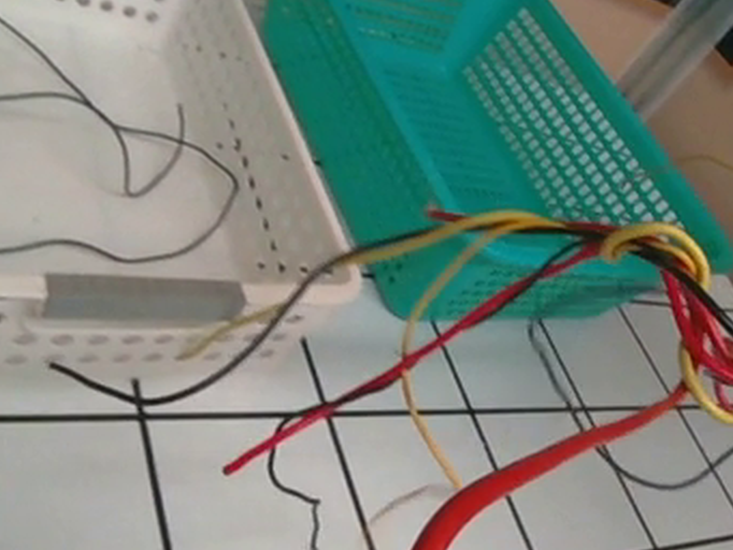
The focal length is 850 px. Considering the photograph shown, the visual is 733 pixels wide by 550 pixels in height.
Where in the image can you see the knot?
[716, 353]

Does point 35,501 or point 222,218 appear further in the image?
point 222,218

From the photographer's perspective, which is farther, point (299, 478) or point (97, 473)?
point (299, 478)

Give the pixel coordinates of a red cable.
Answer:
[568,450]

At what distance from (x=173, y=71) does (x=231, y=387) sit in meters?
0.234

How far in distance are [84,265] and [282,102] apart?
133 millimetres

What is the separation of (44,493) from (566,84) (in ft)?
1.667

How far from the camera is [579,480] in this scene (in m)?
0.509

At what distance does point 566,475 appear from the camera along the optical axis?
0.505m

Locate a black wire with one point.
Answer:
(95, 112)

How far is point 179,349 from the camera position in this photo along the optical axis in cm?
38.9

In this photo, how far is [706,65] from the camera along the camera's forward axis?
0.907 metres

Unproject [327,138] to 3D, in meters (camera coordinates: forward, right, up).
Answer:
(0.563, -0.025, 0.089)

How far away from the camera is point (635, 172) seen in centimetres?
63.0

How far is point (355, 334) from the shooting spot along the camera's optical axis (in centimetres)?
49.4

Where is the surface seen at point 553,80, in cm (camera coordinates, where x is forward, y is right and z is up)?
(69.4, 15.3, 15.8)

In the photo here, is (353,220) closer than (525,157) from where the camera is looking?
Yes

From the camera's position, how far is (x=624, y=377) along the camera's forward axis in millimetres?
604

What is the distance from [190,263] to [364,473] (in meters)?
0.147

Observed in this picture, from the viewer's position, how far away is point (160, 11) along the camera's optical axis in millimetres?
555
